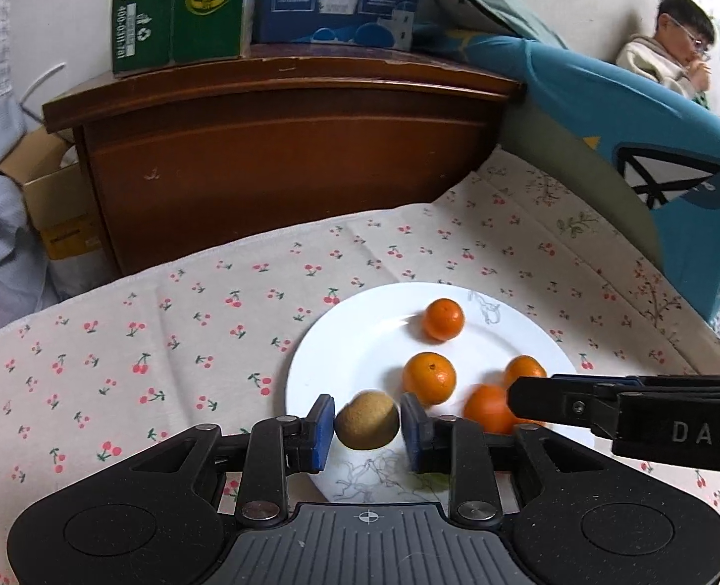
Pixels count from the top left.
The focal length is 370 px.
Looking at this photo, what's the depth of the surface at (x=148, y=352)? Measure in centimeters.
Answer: Approximately 22.9 centimeters.
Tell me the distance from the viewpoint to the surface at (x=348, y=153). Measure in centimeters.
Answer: Approximately 35.8 centimeters.
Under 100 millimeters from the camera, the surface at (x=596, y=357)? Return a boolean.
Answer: False
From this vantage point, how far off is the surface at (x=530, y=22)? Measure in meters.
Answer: Approximately 0.367 meters.
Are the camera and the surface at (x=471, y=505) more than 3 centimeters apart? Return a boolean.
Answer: True
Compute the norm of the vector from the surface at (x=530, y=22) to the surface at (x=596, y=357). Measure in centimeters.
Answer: Approximately 44.0 centimeters.
